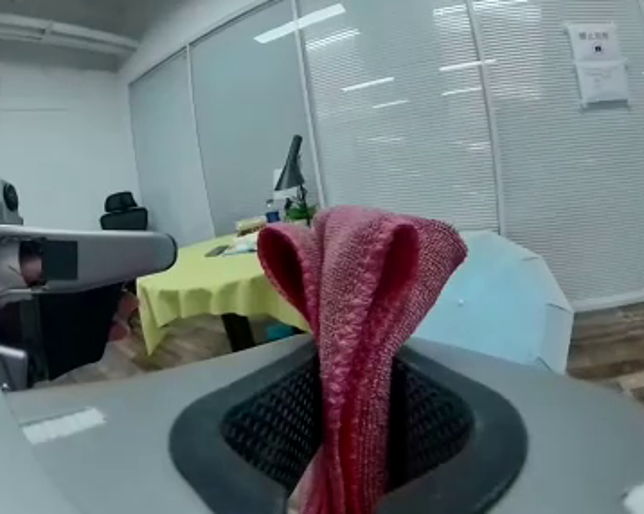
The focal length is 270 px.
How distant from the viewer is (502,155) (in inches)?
51.74

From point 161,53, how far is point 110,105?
0.956m

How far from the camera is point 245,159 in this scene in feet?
6.750

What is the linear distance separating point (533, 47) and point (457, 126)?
2.286 ft

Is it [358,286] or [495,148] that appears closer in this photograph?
[358,286]

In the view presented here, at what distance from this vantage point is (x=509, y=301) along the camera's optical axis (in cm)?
101.2

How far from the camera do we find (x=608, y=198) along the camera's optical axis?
1115 millimetres

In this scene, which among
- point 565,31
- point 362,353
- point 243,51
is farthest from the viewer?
point 243,51

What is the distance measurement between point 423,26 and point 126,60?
3321mm

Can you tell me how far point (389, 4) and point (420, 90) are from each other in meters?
0.636

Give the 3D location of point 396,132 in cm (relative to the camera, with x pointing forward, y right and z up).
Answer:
(152.4, 46.2, 77.0)

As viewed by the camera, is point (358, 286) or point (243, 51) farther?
point (243, 51)

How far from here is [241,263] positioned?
121.1 cm

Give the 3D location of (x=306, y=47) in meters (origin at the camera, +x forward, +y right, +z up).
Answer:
(1.537, -0.144, 1.438)

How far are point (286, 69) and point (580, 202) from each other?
7.152ft

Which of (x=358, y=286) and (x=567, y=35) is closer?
(x=358, y=286)

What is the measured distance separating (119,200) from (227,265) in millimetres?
2245

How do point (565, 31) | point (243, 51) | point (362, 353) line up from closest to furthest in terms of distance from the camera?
1. point (362, 353)
2. point (565, 31)
3. point (243, 51)

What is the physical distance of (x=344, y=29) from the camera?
1390 mm

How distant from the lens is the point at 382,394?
85 millimetres

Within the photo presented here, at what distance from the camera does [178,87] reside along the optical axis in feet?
6.998

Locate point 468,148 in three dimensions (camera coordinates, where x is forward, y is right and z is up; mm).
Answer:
(1384, 876, 623)

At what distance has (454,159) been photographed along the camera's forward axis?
4.739 feet
